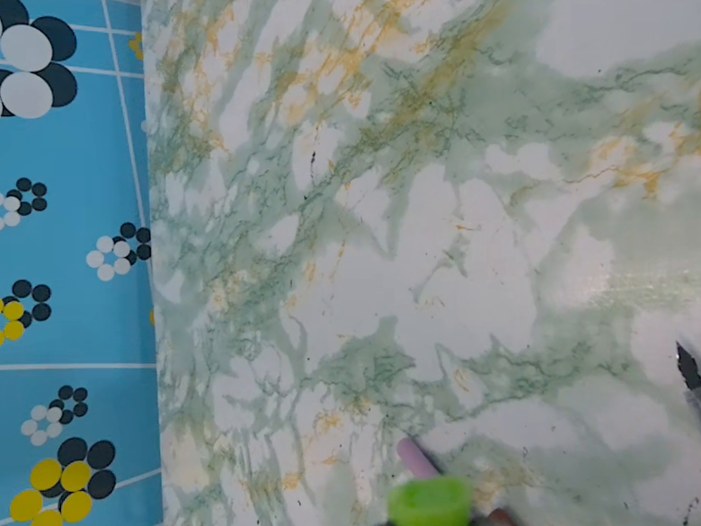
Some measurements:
Question: Next, the distance between point <589, 443> and point <486, 471>.
[A] 3.8 centimeters
[B] 6.2 centimeters
Answer: [B]

Question: closest to cam between point <589, 443> and point <103, 243>?
[A] point <589, 443>
[B] point <103, 243>
Answer: [A]

Question: Which one is more distant from the lens: point <208, 429> or point <486, 471>?
[A] point <208, 429>
[B] point <486, 471>
Answer: [A]

Question: distance point <208, 429> and point <106, 331>
[A] 10.5 centimeters
[B] 22.4 centimeters
Answer: [B]

Question: Point <106, 331> — depth?
[A] 71.5 centimeters
[B] 143.0 centimeters
Answer: [A]

Question: What is the Euclidean distance between point <66, 472> and point <10, 122>?
[A] 34.9 centimeters
[B] 52.9 centimeters
Answer: [A]

Question: What depth would a depth sensor at the camera report for point <66, 472>?
[A] 41.1 centimeters
[B] 68.7 centimeters
Answer: [B]

Question: How far away from the viewer does point <10, 122> sit?
[A] 67.0 centimeters
[B] 146.0 centimeters
Answer: [A]

